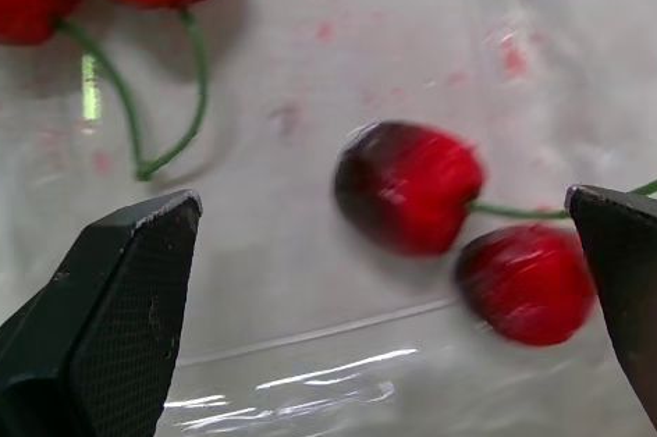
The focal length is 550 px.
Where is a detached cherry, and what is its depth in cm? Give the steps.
Location: (524, 279)
Edge pixels: (507, 228), (546, 346)
Apparent size = √((546 - 507)² + (346 - 228)²) = 124 px
Actual size ≈ 2.7 cm
Distance = focal length · actual size / apparent size = 550 · 2.7 / 124 = 12.0 cm
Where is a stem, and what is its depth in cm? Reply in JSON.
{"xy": [146, 169], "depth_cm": 12.7}
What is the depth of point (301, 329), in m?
0.131
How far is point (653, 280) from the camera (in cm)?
7.6
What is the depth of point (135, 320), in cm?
7.1
